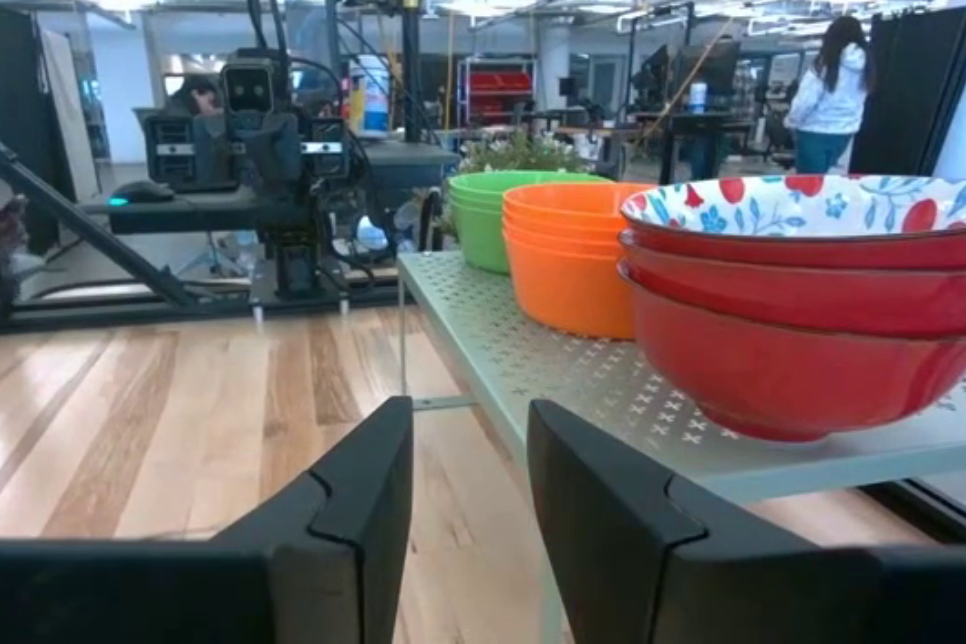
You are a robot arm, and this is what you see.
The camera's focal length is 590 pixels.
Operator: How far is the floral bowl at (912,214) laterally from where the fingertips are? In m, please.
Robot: Right by 0.183 metres
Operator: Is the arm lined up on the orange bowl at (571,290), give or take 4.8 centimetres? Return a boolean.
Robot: False
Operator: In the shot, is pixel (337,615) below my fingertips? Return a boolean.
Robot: True
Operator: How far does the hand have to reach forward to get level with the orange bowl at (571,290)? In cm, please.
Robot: Roughly 19.7 centimetres
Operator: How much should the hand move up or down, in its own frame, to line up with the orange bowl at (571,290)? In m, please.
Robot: Down by 0.038 metres
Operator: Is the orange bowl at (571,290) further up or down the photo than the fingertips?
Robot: Up
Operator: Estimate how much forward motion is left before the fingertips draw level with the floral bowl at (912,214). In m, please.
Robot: Roughly 0.130 metres
